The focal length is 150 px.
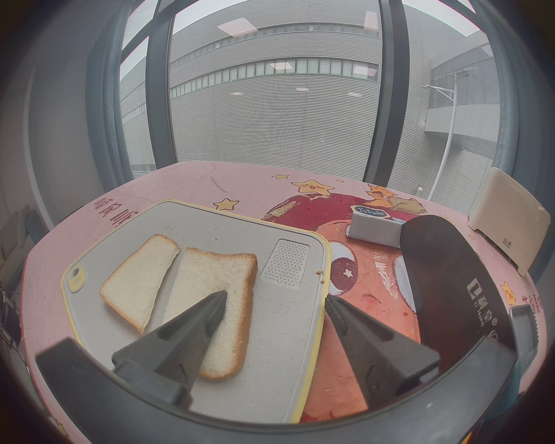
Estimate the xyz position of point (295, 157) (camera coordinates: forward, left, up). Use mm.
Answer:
(777, -105, 357)

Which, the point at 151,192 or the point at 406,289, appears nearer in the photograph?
the point at 406,289

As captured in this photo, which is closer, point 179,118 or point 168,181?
point 168,181

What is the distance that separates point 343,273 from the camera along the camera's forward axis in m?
0.12

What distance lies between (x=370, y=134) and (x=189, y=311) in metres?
0.85

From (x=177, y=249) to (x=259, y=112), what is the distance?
85.3cm

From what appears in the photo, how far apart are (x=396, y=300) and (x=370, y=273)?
3.2cm

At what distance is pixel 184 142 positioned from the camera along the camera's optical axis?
3.168ft

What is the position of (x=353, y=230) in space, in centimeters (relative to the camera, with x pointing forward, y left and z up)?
(15.0, -8.3, -0.9)

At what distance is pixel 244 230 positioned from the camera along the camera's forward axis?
157 mm

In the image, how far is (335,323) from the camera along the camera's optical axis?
78 mm

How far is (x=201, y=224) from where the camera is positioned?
162mm

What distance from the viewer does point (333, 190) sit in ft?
0.90

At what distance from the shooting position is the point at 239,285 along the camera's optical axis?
0.304 ft

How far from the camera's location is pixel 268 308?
0.09 m

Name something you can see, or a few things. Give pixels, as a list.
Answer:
- dark knife (456, 288)

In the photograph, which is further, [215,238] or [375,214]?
[375,214]

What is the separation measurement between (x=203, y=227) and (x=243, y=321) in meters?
0.12
